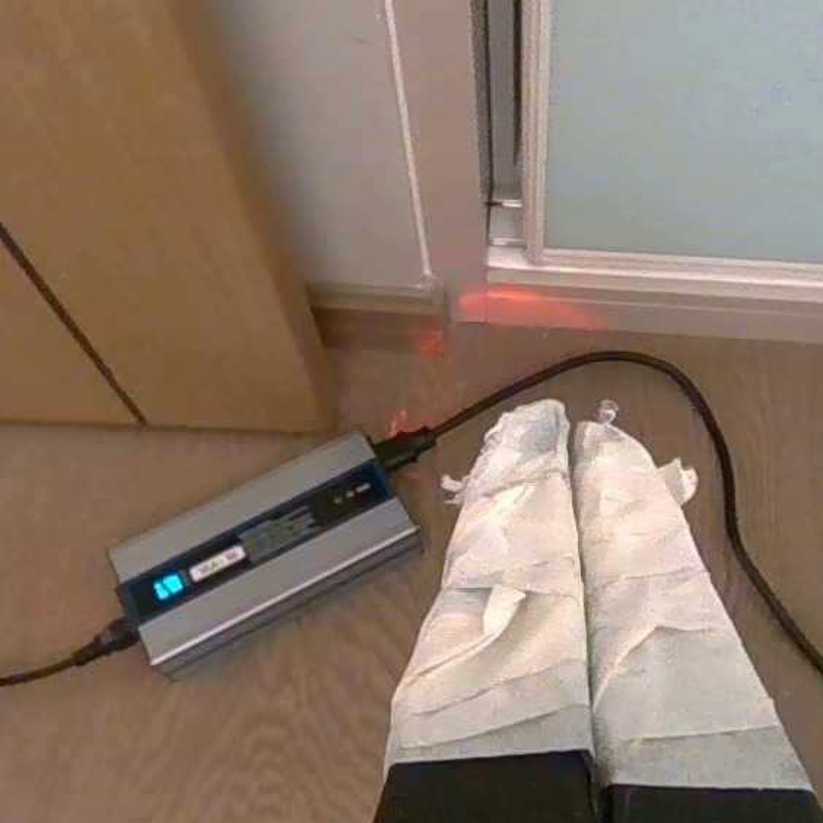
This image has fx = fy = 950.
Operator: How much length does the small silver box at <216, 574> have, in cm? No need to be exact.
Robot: approximately 22 centimetres
